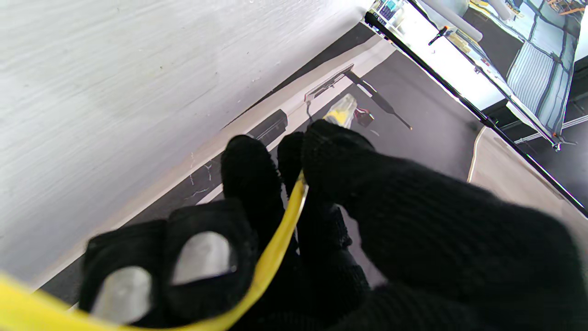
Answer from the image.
Distance of point 57,283 from camera < 20 centimetres?
[1] Yes
[2] No
[2]
I'd like to know the distance between point 137,173 and point 514,58.
[1] 98.5 centimetres
[2] 199.0 centimetres
[3] 48.8 centimetres
[4] 24.2 centimetres
[2]
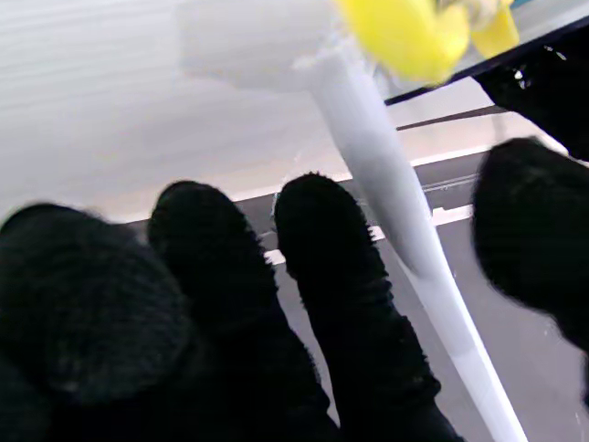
Distance of point 202,88 from camera < 20 centimetres?
[1] No
[2] Yes
[1]
I'd like to know the distance between point 202,88 and point 111,47.
[1] 6.1 centimetres
[2] 10.6 centimetres
[3] 2.1 centimetres
[4] 3.6 centimetres
[1]
